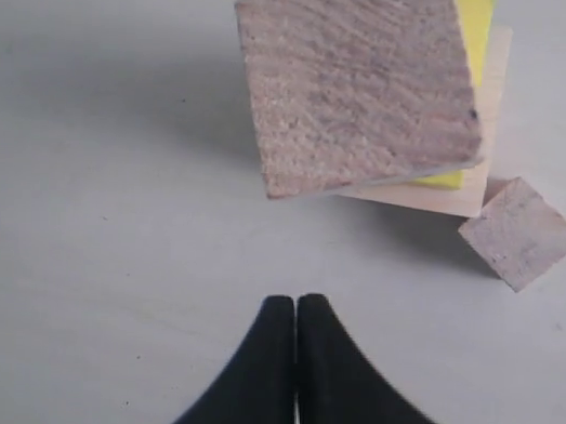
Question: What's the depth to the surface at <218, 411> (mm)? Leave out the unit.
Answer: 75

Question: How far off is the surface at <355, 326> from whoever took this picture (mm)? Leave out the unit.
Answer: 313

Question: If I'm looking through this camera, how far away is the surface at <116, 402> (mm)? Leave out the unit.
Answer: 360

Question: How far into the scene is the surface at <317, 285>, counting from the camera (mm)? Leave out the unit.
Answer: 319

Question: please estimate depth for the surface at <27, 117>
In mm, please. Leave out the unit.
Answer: 378

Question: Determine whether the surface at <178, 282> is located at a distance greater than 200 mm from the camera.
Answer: Yes

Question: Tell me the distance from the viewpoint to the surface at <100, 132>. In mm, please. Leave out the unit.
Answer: 362

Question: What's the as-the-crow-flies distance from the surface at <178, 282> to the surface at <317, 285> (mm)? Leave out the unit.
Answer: 92

